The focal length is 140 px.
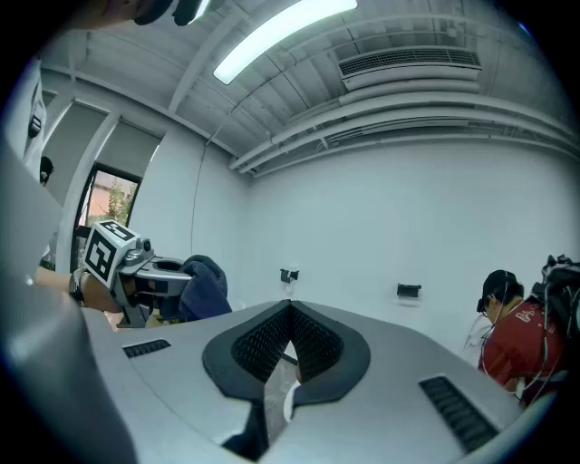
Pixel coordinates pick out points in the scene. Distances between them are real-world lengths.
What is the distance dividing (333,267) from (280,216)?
0.91 m

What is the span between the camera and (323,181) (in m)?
1.52

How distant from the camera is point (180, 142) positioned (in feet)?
4.21

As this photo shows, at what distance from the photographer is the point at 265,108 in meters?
1.31

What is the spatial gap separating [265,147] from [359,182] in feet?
3.84

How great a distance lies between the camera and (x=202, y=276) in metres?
0.16

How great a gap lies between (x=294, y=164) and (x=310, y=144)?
385 millimetres

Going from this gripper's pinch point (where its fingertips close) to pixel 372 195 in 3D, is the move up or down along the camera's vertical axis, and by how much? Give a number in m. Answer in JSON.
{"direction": "up", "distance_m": 0.415}

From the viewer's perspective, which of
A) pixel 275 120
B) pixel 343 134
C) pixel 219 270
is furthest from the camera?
pixel 275 120

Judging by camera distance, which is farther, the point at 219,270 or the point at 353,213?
the point at 353,213

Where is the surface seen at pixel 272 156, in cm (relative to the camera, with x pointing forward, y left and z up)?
(166.8, 26.6, 101.5)

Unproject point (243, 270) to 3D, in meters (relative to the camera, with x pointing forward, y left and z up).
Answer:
(1.863, 0.703, -0.541)

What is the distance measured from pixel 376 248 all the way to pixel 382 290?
355 millimetres

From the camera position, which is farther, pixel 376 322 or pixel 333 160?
pixel 333 160

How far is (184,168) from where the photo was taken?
1370 mm

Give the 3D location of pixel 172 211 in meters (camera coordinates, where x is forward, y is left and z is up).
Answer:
(1.276, 1.381, 0.245)

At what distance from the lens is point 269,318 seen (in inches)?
3.04

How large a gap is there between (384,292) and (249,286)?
1.56m

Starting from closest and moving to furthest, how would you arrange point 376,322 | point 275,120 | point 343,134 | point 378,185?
point 376,322
point 378,185
point 343,134
point 275,120

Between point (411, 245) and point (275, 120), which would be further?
point (275, 120)

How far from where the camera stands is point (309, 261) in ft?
4.53

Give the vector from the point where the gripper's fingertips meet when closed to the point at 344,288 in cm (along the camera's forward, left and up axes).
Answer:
(102.3, -47.4, -44.5)

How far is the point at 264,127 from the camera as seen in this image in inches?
60.43

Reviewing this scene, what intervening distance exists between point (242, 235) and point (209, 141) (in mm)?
1468

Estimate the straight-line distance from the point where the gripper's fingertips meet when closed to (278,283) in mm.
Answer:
1506

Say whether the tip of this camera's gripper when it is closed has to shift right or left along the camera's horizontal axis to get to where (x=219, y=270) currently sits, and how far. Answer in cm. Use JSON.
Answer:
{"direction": "left", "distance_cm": 11.1}

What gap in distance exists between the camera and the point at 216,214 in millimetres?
1752
